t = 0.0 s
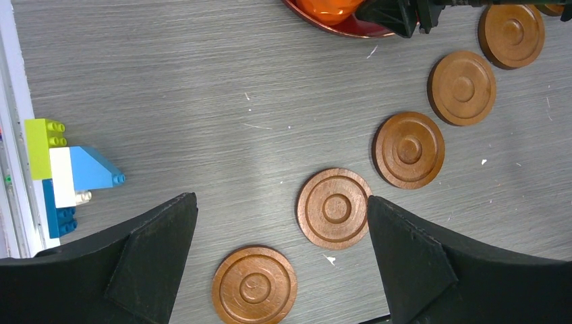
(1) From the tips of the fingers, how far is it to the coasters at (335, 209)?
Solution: approximately 0.258 m
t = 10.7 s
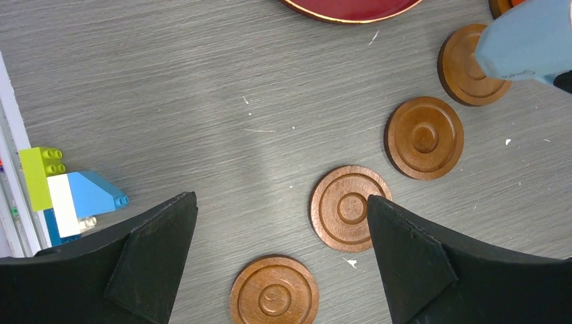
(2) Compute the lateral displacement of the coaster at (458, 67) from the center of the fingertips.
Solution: right 0.234 m
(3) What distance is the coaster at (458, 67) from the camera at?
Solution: approximately 0.386 m
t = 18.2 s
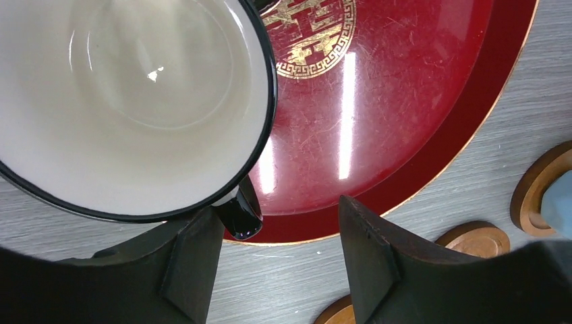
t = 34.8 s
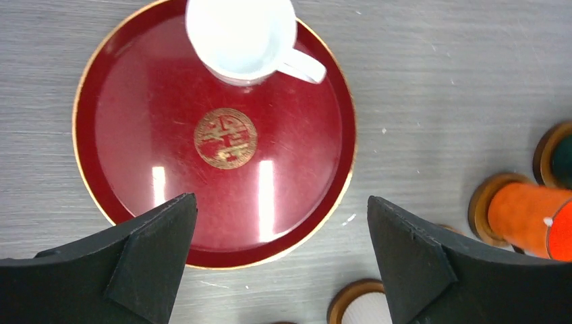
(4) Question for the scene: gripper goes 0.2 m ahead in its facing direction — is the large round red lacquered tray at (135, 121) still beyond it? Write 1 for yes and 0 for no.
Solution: 0
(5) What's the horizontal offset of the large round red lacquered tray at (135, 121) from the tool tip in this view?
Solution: left 0.163 m
